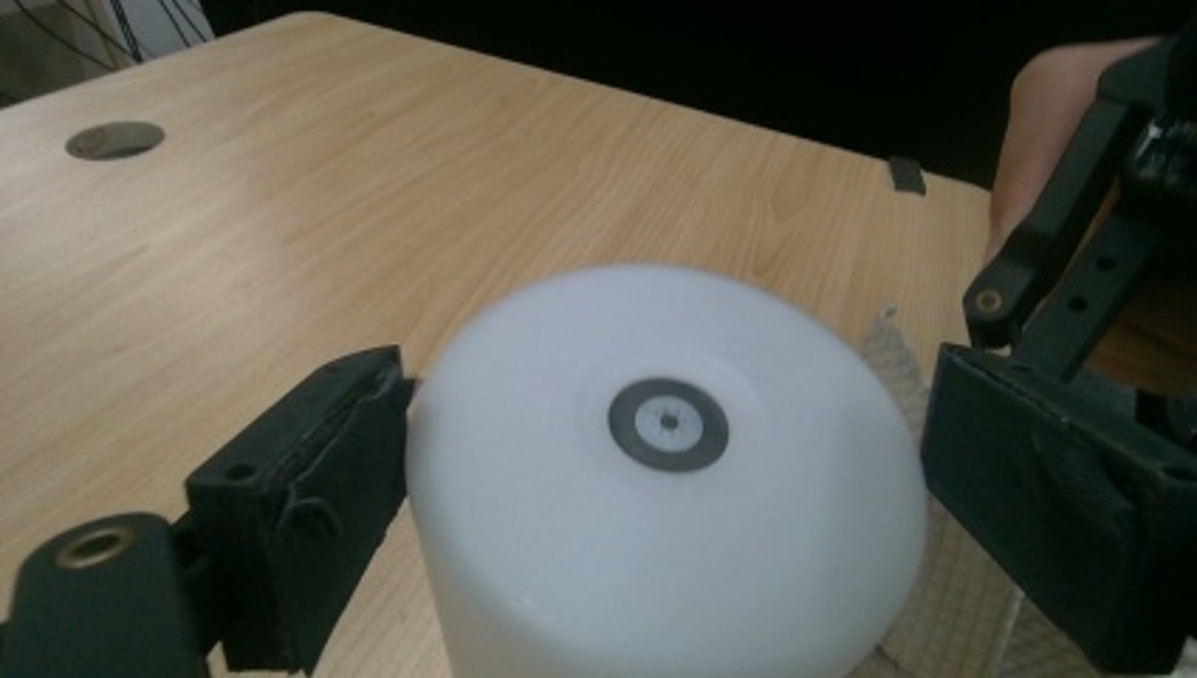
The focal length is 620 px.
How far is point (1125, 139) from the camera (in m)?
0.129
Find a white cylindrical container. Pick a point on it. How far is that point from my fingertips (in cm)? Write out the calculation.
Where the fingertips would meet: pixel (651, 380), depth ~ 11.4 cm
White cylindrical container: pixel (667, 490), depth ~ 8.9 cm
Forward = object depth - fingertip depth = 8.9 - 11.4 = -2.5 cm
Right of the fingertips ~ 0.0 cm
Down from the fingertips ~ 1.4 cm
Total distance = sqrt(forward**2 + right**2 + down**2) = sqrt((-2.5)**2 + 0.0**2 + 1.4**2) = 2.9 cm
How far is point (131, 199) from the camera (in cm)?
32.5
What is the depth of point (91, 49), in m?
1.374
